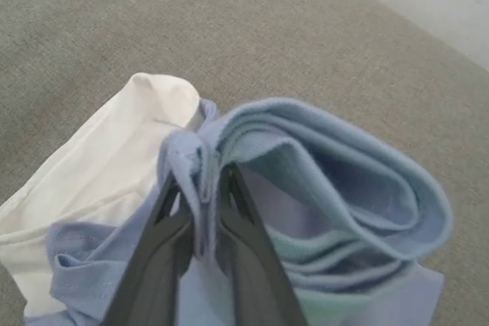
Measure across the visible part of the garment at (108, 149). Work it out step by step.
Real size ≈ 17.1 cm
Edge pixels: (14, 279), (163, 75)
Size in pixels = √((163 - 14)² + (279 - 75)²) = 253 px
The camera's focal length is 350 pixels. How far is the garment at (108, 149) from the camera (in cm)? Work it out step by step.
Distance = focal length × real size / size in pixels = 350 × 17.1 / 253 = 23.7 cm
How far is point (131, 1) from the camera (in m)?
0.33
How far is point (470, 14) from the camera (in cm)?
44.8
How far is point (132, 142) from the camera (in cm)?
25.7
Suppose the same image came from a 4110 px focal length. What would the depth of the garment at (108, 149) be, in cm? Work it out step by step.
Distance = focal length × real size / size in pixels = 4110 × 17.1 / 253 = 277.8 cm
